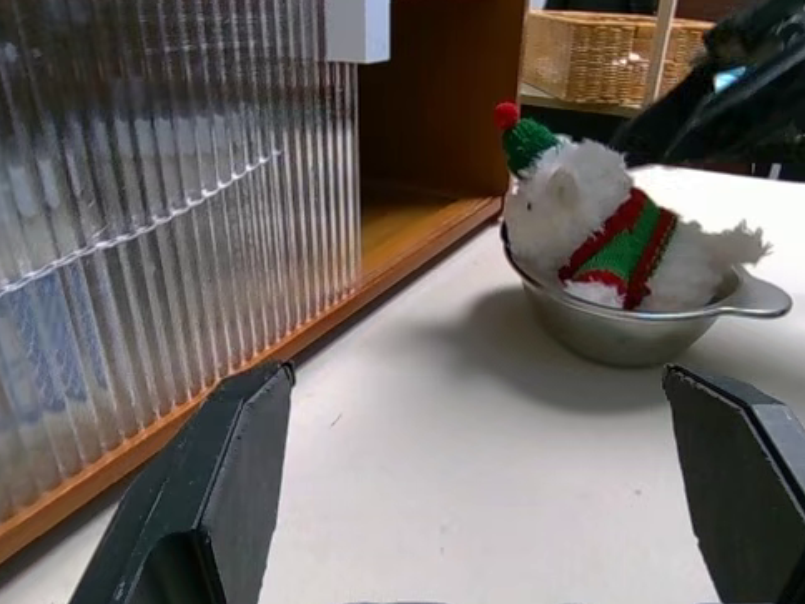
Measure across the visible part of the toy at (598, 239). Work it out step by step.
Physical size ≈ 6.1 cm
Endpoints: (570, 292), (631, 181)
Size in pixels = sqrt((631 - 570)^2 + (292 - 181)^2) = 127 px
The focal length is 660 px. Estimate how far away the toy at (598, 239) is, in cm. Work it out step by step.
Distance = focal length * physical size / size in pixels = 660 * 6.1 / 127 = 31.7 cm
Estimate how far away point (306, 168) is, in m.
0.282
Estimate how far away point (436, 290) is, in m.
0.392
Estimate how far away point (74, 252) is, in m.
0.193
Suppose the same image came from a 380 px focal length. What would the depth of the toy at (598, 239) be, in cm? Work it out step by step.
Distance = focal length * physical size / size in pixels = 380 * 6.1 / 127 = 18.3 cm
